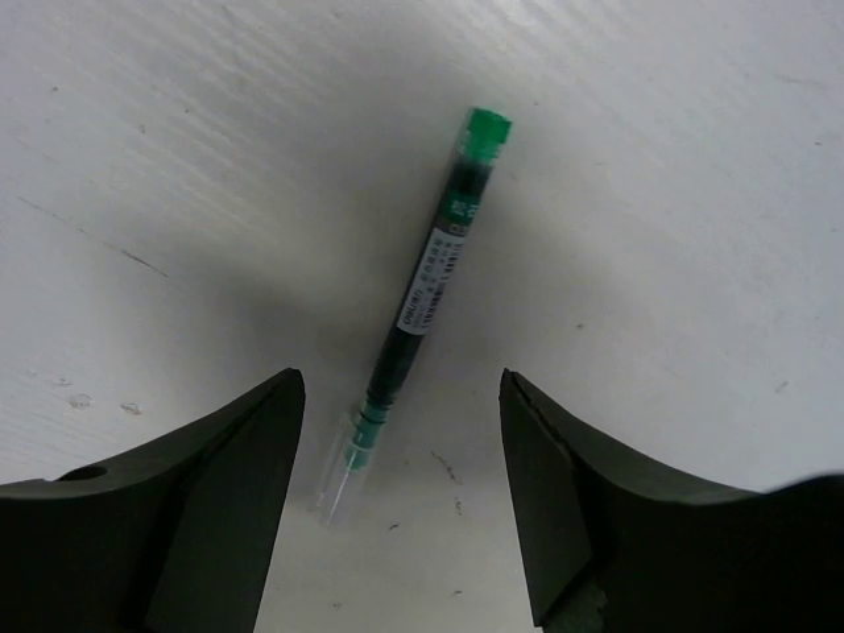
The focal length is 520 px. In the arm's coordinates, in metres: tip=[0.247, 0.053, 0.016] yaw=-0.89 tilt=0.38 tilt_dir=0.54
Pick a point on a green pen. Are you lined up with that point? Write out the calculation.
Green pen: pixel (420, 301)
Where the gripper would land: (400, 377)
Error right in the image ≈ 0.006 m
Error up in the image ≈ 0.025 m
Image right, in the arm's axes = (cos(yaw), sin(yaw)) = (cos(-0.89), sin(-0.89)) = (0.629, -0.777)
Image up, in the arm's axes = (-sin(yaw), cos(yaw)) = (0.777, 0.629)
Move = error right * image right + error up * image up = 0.006 * (0.629, -0.777) + 0.025 * (0.777, 0.629) = (0.023, 0.011) m
New position = tip + move = (0.247, 0.053) + (0.023, 0.011) = (0.270, 0.064) m
Length of the move = sqrt(0.023^2 + 0.011^2) = 0.025 m
Lined up (within 0.02 m)? 0.025 >= 0.02, so no
